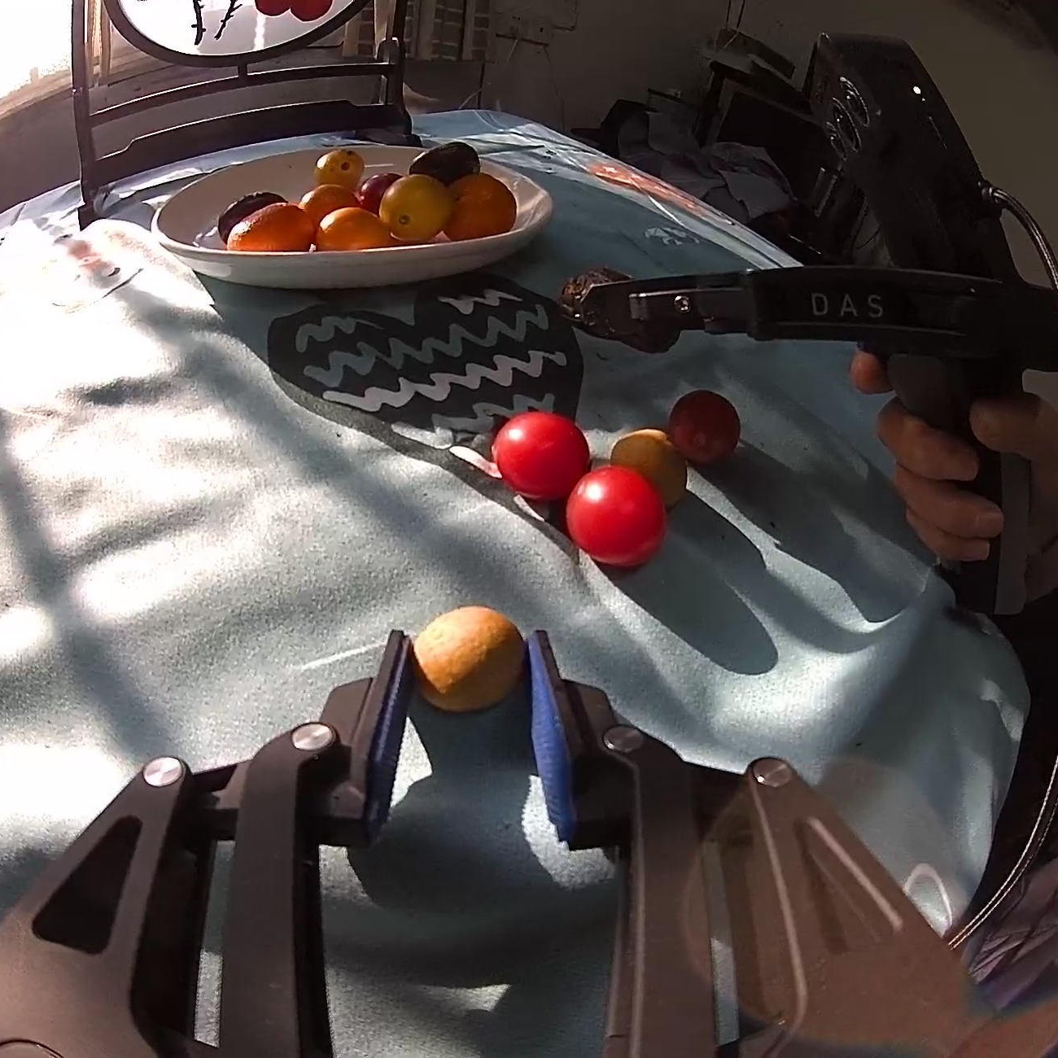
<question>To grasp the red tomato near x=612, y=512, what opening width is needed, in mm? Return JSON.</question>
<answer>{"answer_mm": 31}</answer>
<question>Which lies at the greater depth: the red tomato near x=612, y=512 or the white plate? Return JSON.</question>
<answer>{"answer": "white plate"}</answer>
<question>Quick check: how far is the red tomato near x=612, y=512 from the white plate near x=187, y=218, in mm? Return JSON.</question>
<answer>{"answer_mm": 317}</answer>
